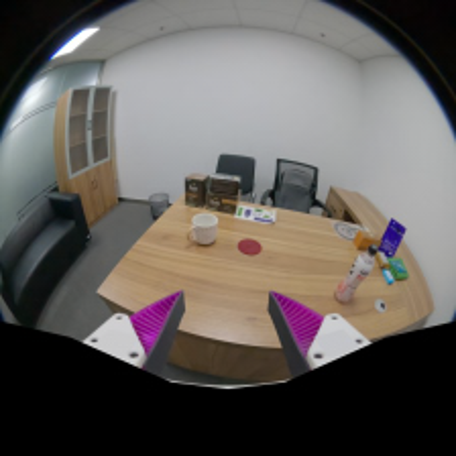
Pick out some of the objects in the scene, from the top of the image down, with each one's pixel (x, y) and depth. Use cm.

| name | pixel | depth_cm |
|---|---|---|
| black office chair | [241, 165] | 168.2 |
| black office chair | [296, 184] | 143.7 |
| dark brown box | [196, 184] | 81.6 |
| dark brown box | [220, 184] | 78.7 |
| trash can | [159, 202] | 199.3 |
| dark brown box | [220, 202] | 83.1 |
| wooden cabinet | [334, 202] | 141.0 |
| white mug | [204, 226] | 58.9 |
| orange box | [363, 239] | 65.0 |
| red round coaster | [249, 247] | 65.5 |
| pink bottle | [363, 265] | 36.5 |

